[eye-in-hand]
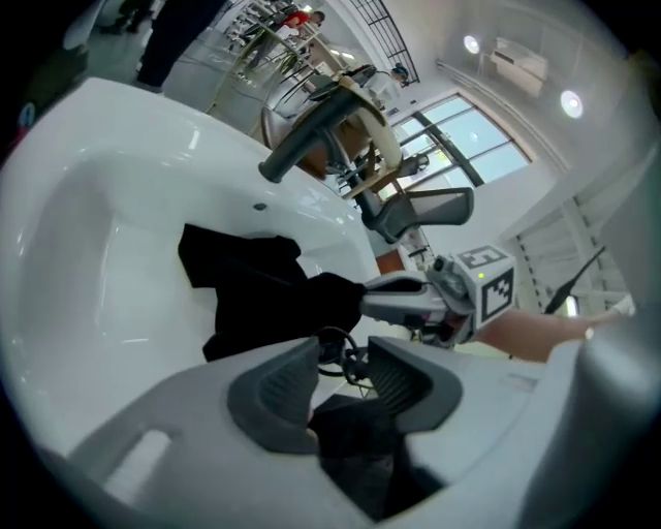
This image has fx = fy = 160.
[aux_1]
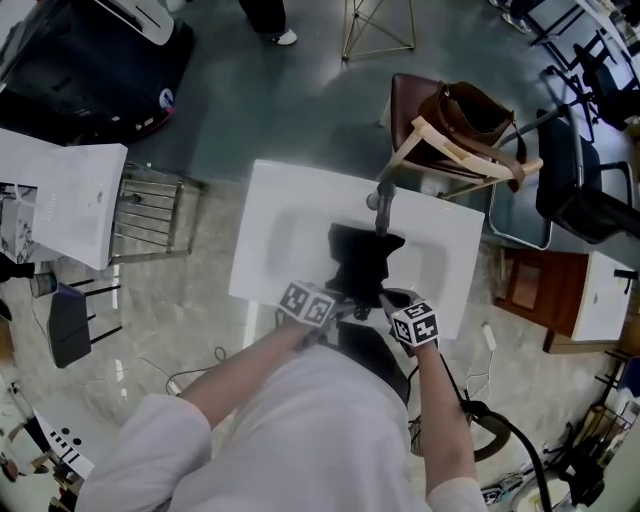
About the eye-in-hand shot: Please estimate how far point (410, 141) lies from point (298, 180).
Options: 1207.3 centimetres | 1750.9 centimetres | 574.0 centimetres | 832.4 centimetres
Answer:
574.0 centimetres
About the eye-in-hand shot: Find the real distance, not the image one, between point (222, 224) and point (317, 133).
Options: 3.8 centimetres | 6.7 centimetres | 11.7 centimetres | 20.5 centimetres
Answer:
20.5 centimetres
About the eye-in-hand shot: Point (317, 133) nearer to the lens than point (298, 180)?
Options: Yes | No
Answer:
Yes
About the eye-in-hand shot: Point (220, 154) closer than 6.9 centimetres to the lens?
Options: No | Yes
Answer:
No
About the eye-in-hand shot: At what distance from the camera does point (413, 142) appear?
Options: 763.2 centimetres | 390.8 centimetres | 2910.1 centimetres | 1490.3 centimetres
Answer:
390.8 centimetres
